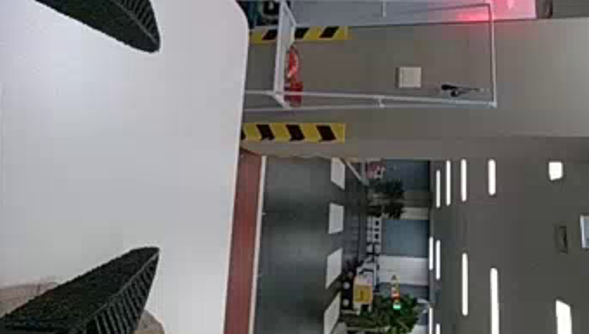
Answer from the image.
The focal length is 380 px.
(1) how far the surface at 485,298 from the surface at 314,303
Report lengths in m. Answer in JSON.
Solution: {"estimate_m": 3.11}
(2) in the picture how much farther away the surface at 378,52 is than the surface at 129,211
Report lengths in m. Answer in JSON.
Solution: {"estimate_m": 1.84}
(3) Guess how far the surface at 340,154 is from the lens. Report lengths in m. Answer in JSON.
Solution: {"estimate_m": 2.83}
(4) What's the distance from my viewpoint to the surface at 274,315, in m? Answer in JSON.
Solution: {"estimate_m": 3.80}
